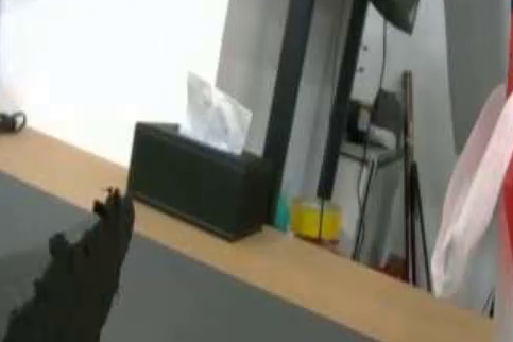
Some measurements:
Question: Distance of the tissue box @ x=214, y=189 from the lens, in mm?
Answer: 868

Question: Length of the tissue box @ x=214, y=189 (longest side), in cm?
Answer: 24.9

